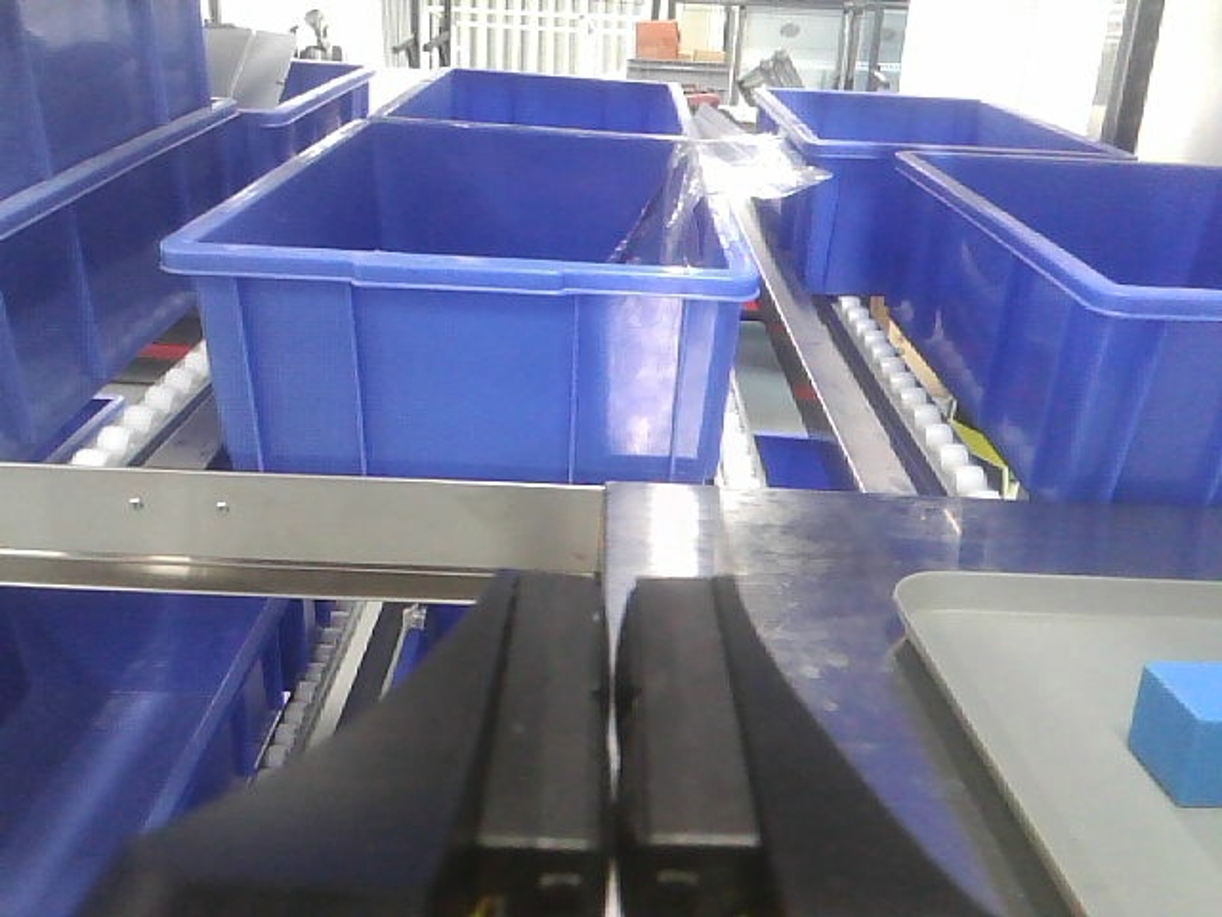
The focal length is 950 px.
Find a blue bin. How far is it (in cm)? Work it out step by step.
Pixel: (422, 304)
Opposite edges: (199, 289), (737, 311)
Size in the image = sqrt((737 - 199)^2 + (311 - 289)^2) = 538 px
Real size: about 31.9 cm
Distance = focal length * real size / size in the image = 950 * 31.9 / 538 = 56.3 cm
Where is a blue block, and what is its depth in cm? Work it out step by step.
Pixel: (1177, 715)
Opposite edges: (1175, 661), (1175, 801)
Size in the image = 801 - 661 = 140 px
Real size: about 4.7 cm
Distance = focal length * real size / size in the image = 950 * 4.7 / 140 = 31.9 cm
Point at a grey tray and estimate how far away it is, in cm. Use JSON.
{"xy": [1037, 658], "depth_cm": 41.0}
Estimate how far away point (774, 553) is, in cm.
50.3
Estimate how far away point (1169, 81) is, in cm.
121.1
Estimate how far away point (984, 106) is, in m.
1.353
